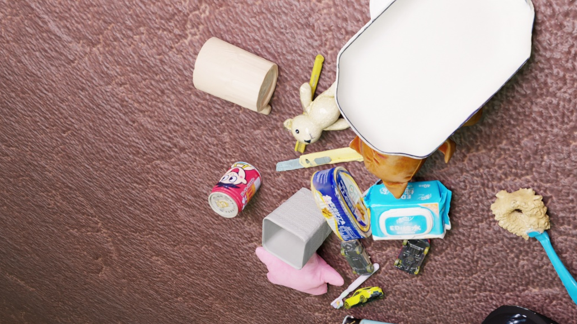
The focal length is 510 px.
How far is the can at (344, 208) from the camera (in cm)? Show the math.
Opposite edges: (327, 169), (356, 239)
Real span ≈ 13.3 cm
Span in pixels = sqrt((356 - 327)^2 + (239 - 169)^2) = 76 px
Distance = focal length * real span / span in pixels = 510 * 13.3 / 76 = 89.2 cm
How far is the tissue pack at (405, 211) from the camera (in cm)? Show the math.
Opposite edges: (364, 201), (451, 199)
Real span ≈ 14.4 cm
Span in pixels = sqrt((451 - 364)^2 + (201 - 199)^2) = 87 px
Distance = focal length * real span / span in pixels = 510 * 14.4 / 87 = 84.4 cm
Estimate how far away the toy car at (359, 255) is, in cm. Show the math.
Opposite edges: (346, 241), (369, 275)
Real span ≈ 8.0 cm
Span in pixels = sqrt((369 - 346)^2 + (275 - 241)^2) = 41 px
Distance = focal length * real span / span in pixels = 510 * 8.0 / 41 = 99.5 cm
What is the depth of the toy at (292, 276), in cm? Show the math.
Opposite edges: (255, 249), (344, 282)
Real span ≈ 19.9 cm
Span in pixels = sqrt((344 - 255)^2 + (282 - 249)^2) = 95 px
Distance = focal length * real span / span in pixels = 510 * 19.9 / 95 = 106.8 cm
